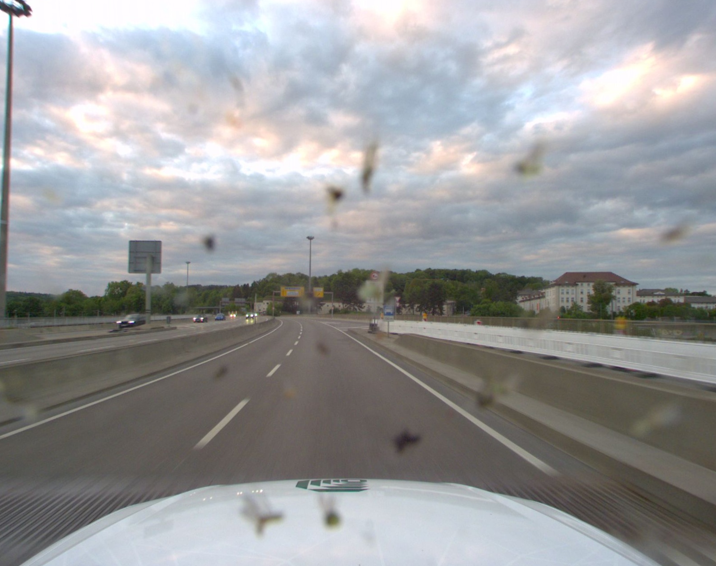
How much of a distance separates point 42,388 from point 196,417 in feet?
13.0

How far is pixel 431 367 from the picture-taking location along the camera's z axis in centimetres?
1115

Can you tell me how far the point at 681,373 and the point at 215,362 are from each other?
1356 cm

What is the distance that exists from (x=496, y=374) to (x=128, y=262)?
37.9m

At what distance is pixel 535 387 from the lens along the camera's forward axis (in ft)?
23.3

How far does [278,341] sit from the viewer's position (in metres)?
26.2

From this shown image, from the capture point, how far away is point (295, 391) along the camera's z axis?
8.79m

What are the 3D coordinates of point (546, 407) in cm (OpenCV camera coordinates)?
(264, 174, 624)

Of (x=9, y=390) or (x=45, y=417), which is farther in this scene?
(x=9, y=390)

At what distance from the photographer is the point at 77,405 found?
7.43 meters

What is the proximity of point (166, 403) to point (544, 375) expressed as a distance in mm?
6476

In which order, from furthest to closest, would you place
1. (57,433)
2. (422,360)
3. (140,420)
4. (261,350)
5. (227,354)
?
(261,350), (227,354), (422,360), (140,420), (57,433)

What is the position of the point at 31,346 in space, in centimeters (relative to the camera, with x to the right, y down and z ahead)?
(-1607, 304, 2005)

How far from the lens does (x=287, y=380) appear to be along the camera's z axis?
1030 cm

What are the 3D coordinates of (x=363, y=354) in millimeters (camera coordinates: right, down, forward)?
(165, 2848, 17358)

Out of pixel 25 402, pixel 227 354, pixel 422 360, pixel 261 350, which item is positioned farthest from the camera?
pixel 261 350

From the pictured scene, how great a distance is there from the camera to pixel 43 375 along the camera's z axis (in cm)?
810

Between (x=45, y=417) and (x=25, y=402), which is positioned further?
(x=25, y=402)

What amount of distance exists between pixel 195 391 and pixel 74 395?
2275 mm

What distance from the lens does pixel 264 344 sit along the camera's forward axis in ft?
78.3

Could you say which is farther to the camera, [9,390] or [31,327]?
[31,327]

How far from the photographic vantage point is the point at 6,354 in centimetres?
1556

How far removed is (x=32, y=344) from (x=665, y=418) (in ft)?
81.1
